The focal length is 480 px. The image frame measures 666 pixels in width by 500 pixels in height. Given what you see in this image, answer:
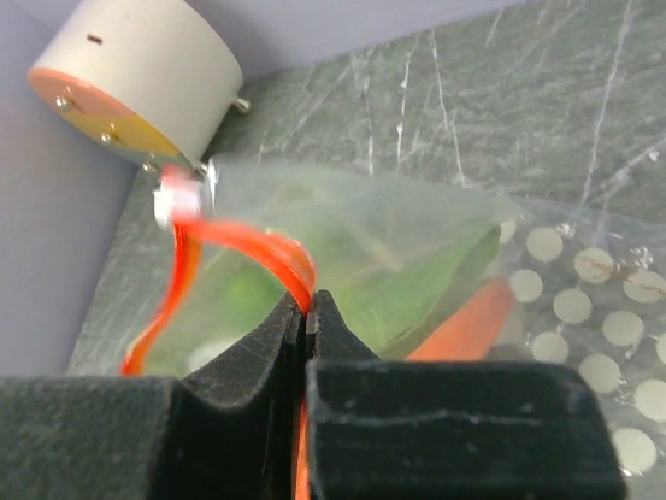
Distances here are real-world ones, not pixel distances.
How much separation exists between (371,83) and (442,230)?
26.9 cm

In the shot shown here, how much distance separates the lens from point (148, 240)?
0.745m

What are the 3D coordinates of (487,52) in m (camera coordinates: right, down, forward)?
(0.191, -0.245, 0.582)

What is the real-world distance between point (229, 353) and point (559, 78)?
0.548m

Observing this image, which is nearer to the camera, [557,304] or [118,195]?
[557,304]

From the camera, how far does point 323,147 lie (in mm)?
647

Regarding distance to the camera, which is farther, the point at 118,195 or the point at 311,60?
the point at 118,195

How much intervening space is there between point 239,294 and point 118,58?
1.048 feet

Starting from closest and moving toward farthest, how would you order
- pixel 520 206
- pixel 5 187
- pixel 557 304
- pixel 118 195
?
pixel 557 304
pixel 520 206
pixel 5 187
pixel 118 195

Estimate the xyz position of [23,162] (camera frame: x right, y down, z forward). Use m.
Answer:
(-0.468, -0.133, 0.702)

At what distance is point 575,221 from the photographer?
1.477 feet

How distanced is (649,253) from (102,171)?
2.635ft

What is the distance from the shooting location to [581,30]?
53.2cm

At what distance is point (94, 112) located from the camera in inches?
24.03

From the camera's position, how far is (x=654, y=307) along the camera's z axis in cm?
39.1

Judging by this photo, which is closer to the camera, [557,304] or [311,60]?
[557,304]

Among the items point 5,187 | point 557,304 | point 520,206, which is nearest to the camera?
point 557,304

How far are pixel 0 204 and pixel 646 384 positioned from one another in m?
0.804

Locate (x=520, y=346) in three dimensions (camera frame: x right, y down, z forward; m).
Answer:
(0.168, 0.086, 0.426)

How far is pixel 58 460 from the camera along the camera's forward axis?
0.099 feet

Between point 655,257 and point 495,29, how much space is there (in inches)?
13.64

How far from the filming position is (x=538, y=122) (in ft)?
1.674

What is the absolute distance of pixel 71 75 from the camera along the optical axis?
1.780ft
